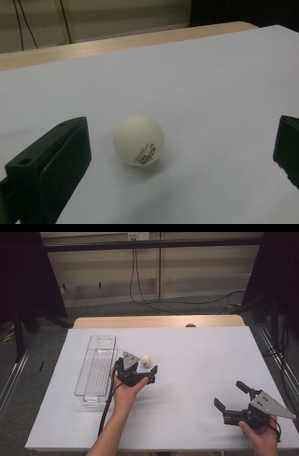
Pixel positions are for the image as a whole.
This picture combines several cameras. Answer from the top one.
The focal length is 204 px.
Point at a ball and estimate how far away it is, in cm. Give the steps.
Position in the image: (139, 140)
Edges: (122, 158), (157, 123)
Span in pixels = √((157 - 122)² + (158 - 123)²) = 49 px
Real span ≈ 3.8 cm
Distance from the camera = focal length × real span / span in pixels = 204 × 3.8 / 49 = 15.8 cm
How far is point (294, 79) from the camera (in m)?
0.291
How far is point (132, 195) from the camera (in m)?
0.148
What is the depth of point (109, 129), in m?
0.195
